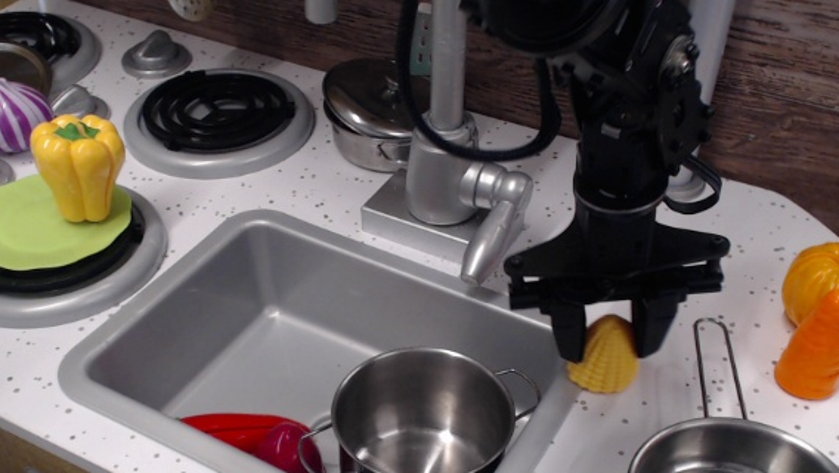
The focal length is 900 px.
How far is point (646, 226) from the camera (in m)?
0.397
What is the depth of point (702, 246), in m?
0.421
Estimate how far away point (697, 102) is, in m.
0.359
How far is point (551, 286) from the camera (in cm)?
43.3
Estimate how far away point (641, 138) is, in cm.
35.4
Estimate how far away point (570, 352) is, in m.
0.460
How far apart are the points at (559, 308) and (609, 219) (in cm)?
5.6
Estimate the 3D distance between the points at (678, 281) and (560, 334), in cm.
6.2
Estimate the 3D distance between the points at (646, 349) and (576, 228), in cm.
7.4
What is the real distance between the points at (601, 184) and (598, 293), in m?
0.070
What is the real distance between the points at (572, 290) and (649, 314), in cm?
3.9
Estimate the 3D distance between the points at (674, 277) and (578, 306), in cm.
4.8
